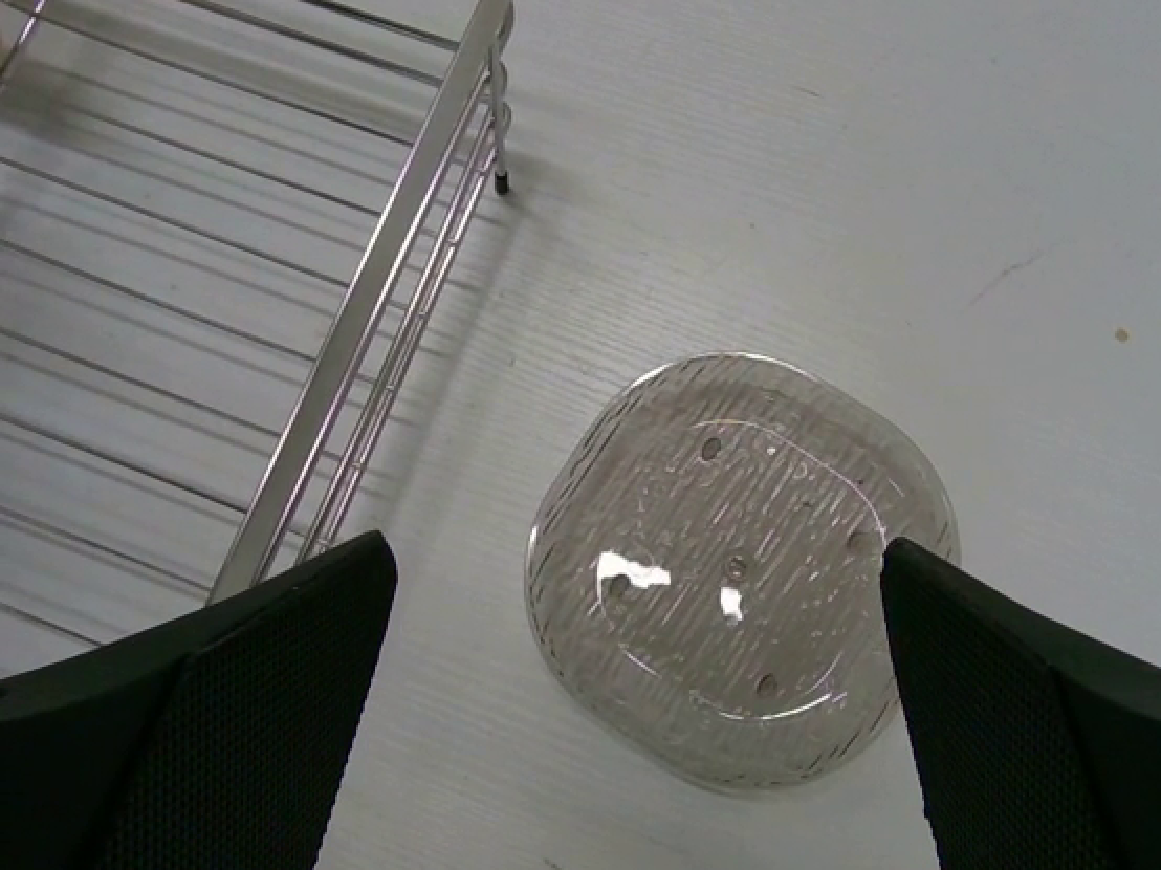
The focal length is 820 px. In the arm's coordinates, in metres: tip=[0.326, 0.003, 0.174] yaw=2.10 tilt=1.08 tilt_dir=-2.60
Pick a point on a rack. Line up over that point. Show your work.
Rack: at (254, 143)
Where the gripper would land: (658, 592)
Error right in the image ≈ -0.173 m
Error up in the image ≈ 0.184 m
Image right, in the arm's axes = (cos(yaw), sin(yaw)) = (cos(2.10), sin(2.10)) = (-0.505, 0.863)
Image up, in the arm's axes = (-sin(yaw), cos(yaw)) = (-0.863, -0.505)
Move = error right * image right + error up * image up = -0.173 * (-0.505, 0.863) + 0.184 * (-0.863, -0.505) = (-0.071, -0.242) m
Goal = tip + move = (0.326, 0.003) + (-0.071, -0.242) = (0.255, -0.239) m
Distance to move = sqrt((-0.071)^2 + (-0.242)^2) = 0.252 m
Lined up before moving (within 0.02 m)? 0.252 >= 0.02, so no
